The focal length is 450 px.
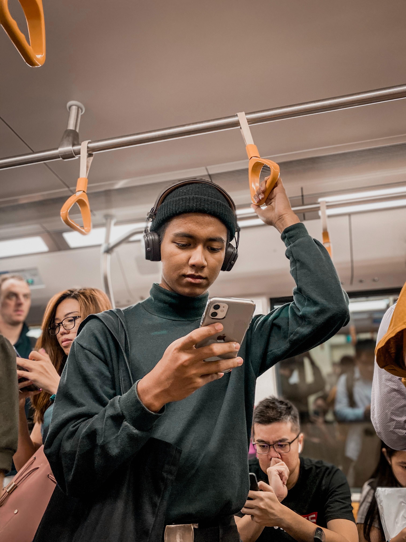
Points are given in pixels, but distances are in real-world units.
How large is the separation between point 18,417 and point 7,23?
4.34 feet

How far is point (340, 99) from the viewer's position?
1645mm

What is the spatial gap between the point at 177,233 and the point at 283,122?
1333mm

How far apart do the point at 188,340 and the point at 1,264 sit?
376cm

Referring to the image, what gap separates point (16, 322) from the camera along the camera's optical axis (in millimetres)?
3475

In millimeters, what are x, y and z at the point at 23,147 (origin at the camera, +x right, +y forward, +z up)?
(-990, 2465, 680)

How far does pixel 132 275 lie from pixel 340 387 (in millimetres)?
5084

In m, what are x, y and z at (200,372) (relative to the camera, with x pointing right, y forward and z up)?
(-0.01, 0.96, -0.22)

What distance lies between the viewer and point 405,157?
2471 millimetres

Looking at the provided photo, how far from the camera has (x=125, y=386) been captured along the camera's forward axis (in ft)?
3.85

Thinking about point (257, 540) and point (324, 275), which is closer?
point (324, 275)

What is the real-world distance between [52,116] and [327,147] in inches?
58.1

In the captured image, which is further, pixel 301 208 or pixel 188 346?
pixel 301 208

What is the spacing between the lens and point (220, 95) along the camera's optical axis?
2.12 meters

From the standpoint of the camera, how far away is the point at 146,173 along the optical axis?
107 inches

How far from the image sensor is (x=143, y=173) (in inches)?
107

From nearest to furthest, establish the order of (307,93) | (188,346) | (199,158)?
(188,346), (307,93), (199,158)

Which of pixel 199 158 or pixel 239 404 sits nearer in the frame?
pixel 239 404

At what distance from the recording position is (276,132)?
239 cm

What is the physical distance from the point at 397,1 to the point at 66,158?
1.43 meters

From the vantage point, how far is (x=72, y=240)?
12.3 ft

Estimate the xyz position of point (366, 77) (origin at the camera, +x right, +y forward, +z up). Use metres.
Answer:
(0.74, 2.02, 0.87)

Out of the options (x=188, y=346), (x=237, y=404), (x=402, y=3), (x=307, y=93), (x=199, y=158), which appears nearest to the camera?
(x=188, y=346)
